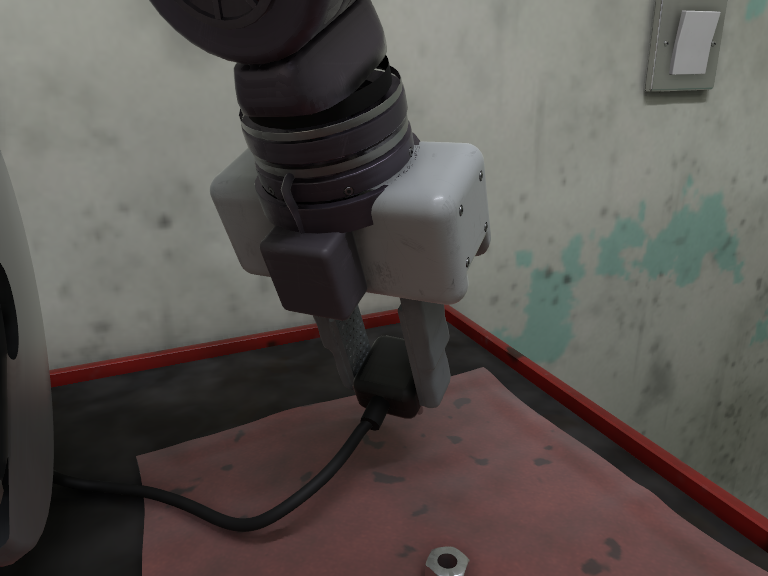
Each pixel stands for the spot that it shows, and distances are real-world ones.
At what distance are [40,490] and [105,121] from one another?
25.9 centimetres

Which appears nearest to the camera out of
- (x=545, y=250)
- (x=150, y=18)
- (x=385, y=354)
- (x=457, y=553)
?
(x=457, y=553)

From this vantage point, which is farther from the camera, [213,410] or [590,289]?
[590,289]

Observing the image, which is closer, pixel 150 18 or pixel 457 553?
pixel 457 553

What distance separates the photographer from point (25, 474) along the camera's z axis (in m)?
0.231

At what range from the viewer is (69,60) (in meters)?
0.394

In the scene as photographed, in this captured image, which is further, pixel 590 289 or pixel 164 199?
pixel 590 289

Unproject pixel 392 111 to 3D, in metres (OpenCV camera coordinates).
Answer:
(0.003, -0.063, 0.215)

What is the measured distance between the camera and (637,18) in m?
0.560

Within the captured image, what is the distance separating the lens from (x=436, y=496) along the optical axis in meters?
0.315

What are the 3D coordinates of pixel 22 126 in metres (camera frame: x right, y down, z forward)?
(-0.236, -0.105, 0.395)

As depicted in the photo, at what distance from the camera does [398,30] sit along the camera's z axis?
47.4 centimetres

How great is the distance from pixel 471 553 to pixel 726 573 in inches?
4.33

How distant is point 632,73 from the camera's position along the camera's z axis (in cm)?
57.7

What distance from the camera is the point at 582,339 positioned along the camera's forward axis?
65.9 centimetres

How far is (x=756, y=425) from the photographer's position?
846 millimetres

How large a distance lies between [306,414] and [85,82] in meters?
0.263

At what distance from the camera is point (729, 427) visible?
0.821 m

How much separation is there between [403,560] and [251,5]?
0.233m

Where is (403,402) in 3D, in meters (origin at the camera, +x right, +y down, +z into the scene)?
(0.010, 0.059, 0.311)

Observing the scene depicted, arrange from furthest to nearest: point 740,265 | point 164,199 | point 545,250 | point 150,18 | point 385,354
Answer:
point 740,265, point 545,250, point 164,199, point 150,18, point 385,354

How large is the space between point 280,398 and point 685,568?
0.260 m

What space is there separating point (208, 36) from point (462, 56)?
1.167 feet
